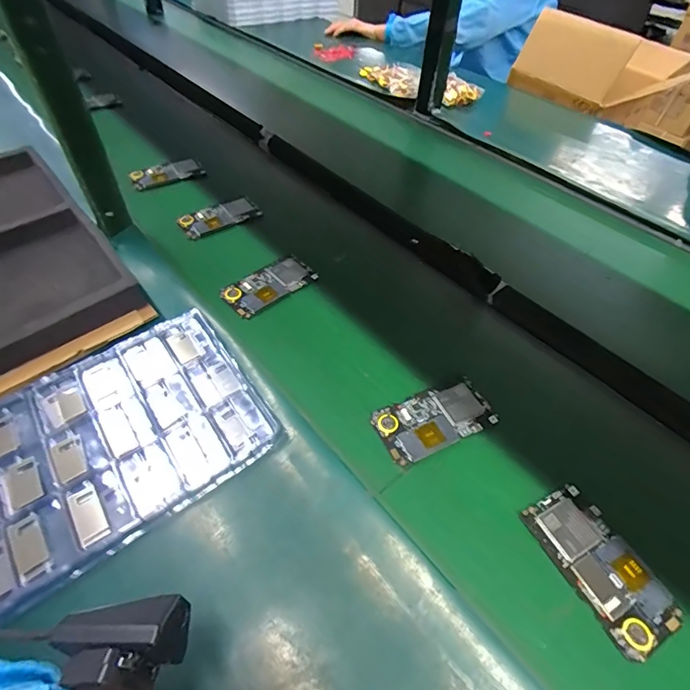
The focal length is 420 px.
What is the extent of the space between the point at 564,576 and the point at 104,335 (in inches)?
20.70

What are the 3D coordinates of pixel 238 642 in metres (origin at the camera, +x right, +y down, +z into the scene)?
(-0.080, 0.225, 0.320)

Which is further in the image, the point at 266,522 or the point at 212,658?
the point at 266,522

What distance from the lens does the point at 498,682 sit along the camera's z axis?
30.4 cm

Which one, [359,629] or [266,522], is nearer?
[359,629]

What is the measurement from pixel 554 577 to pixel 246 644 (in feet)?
0.837

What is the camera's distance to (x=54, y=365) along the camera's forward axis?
46.8 centimetres

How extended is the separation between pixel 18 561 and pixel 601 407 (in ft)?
2.192

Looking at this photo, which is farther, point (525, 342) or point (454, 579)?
point (525, 342)

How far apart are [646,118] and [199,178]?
7.565ft

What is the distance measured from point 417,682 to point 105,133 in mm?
1020

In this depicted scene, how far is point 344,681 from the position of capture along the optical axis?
309mm

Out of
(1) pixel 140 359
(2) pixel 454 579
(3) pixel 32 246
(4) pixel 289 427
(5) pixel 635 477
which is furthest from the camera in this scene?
(3) pixel 32 246

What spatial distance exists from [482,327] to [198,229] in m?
0.452

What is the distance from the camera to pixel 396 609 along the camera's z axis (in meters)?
0.332

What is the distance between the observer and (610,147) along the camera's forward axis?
0.884 metres

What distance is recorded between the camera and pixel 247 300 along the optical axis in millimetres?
551

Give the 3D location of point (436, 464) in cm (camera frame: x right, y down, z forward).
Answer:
(9.0, 11.7, 41.4)

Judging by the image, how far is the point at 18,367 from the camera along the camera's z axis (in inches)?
18.14

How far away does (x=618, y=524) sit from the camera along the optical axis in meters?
0.559

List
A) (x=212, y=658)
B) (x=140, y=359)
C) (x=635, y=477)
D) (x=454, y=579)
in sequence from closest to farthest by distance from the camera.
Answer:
(x=212, y=658)
(x=454, y=579)
(x=140, y=359)
(x=635, y=477)

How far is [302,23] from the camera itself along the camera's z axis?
141.7cm

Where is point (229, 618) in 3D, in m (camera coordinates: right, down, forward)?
(-0.090, 0.213, 0.329)
